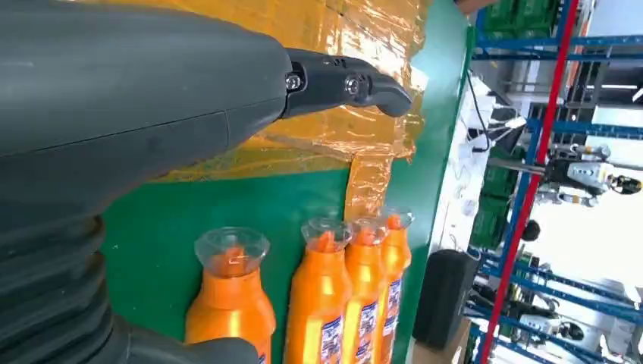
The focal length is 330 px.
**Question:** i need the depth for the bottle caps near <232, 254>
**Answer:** 280 mm

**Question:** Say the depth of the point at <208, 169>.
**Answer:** 296 mm

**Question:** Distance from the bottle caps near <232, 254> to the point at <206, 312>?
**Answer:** 59 mm

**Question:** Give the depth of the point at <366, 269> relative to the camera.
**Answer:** 456 mm

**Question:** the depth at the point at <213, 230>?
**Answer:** 312 mm

